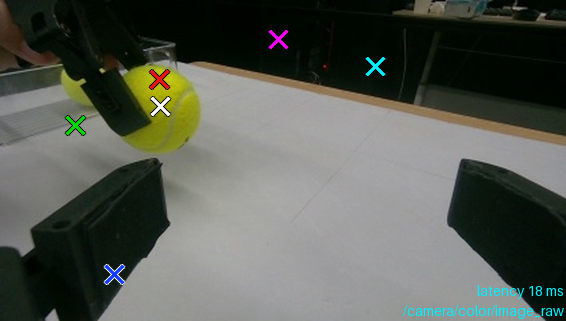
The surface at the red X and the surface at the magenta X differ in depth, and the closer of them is the surface at the red X.
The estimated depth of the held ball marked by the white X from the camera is 20 cm.
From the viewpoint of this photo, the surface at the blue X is 7 cm away.
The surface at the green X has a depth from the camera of 36 cm.
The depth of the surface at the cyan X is 152 cm.
